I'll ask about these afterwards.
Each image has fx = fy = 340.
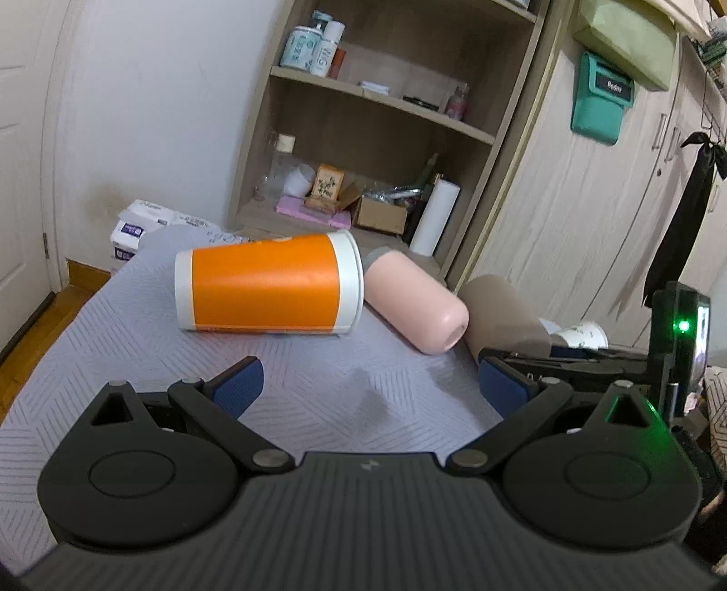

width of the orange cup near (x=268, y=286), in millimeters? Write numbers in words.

seventy millimetres

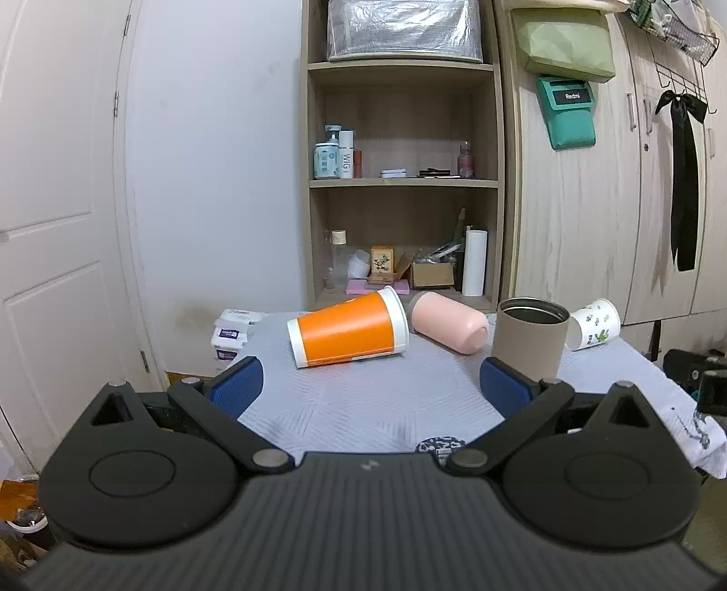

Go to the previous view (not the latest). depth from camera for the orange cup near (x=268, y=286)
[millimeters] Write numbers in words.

two hundred thirty millimetres

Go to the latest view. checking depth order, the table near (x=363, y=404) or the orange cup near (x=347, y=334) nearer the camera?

the table

